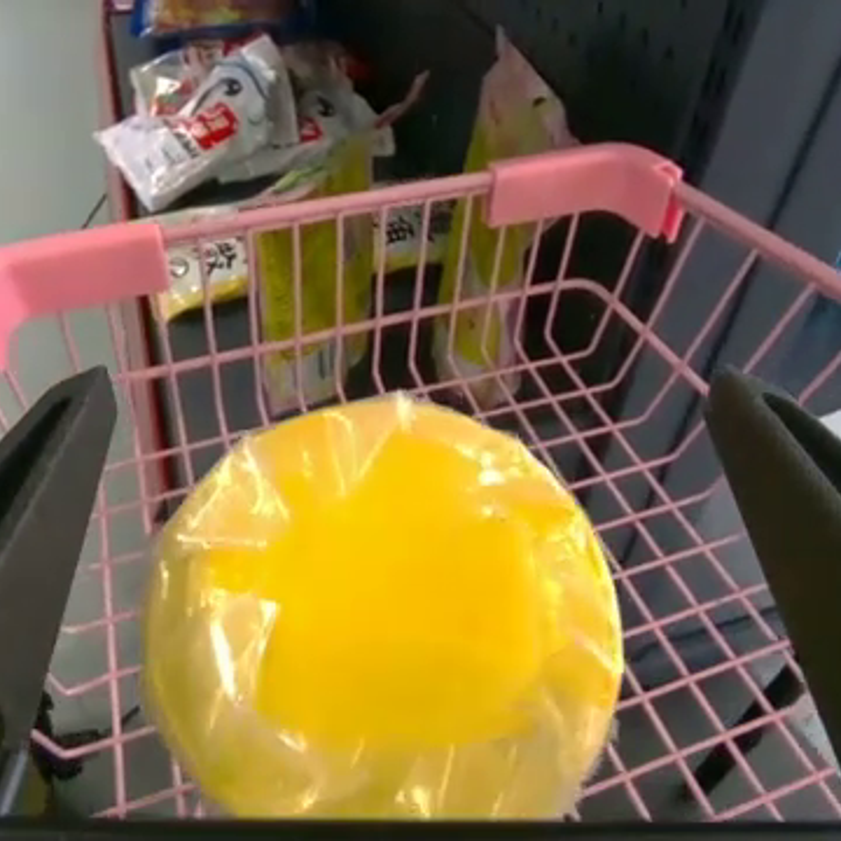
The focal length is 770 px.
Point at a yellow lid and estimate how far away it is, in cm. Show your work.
Pixel: (384, 627)
Edges: (148, 607), (615, 607)
Size in pixels = 615 − 148 = 467 px
Actual size ≈ 6.6 cm
Depth = focal length × actual size ÷ size in pixels = 770 × 6.6 ÷ 467 = 10.9 cm
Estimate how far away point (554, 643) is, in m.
0.101
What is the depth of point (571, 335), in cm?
44.8
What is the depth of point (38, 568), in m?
0.092
